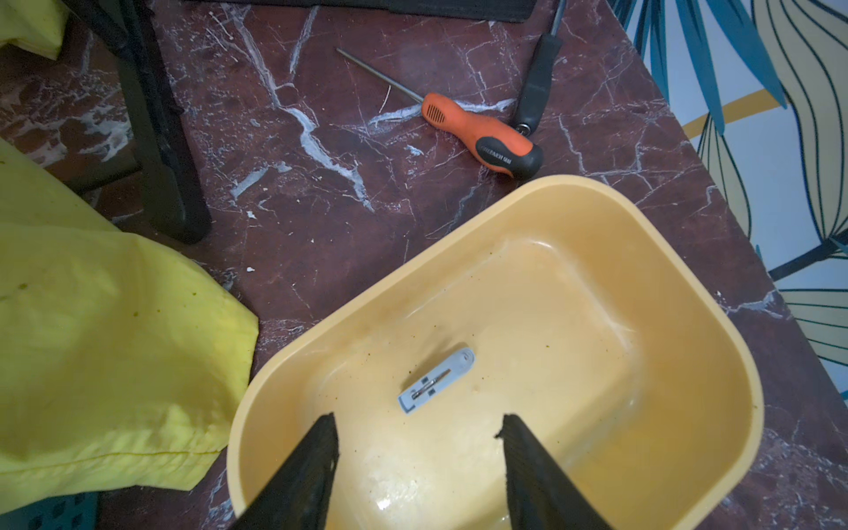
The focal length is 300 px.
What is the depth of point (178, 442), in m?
0.158
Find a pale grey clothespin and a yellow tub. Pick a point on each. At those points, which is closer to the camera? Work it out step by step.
Pale grey clothespin: pixel (436, 380), depth ≈ 18.8 cm
Yellow tub: pixel (716, 349), depth ≈ 15.8 cm
Compare the depths: 15.8 < 18.8
Answer: yellow tub
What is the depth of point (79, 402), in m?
0.125
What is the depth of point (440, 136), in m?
0.249
